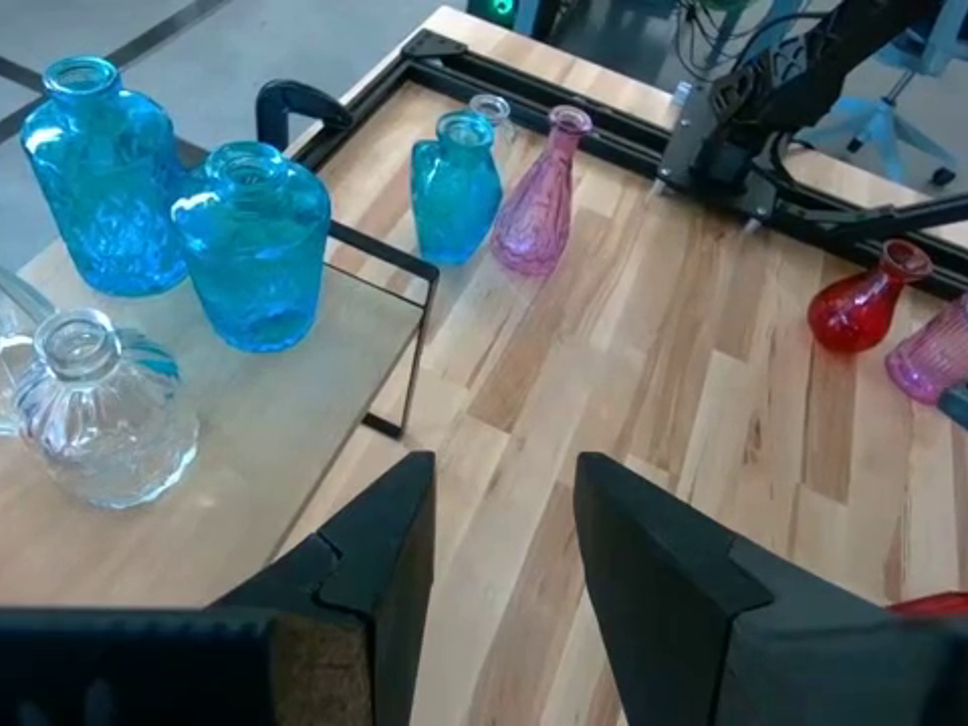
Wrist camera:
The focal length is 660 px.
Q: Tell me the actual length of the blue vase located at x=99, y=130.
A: 11.0 centimeters.
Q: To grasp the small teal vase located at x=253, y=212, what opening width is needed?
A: 6.4 centimeters.
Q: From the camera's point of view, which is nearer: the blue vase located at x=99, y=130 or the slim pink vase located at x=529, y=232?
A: The blue vase.
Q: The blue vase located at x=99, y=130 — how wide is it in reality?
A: 6.0 centimeters.
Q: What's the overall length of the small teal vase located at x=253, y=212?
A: 10.1 centimeters.
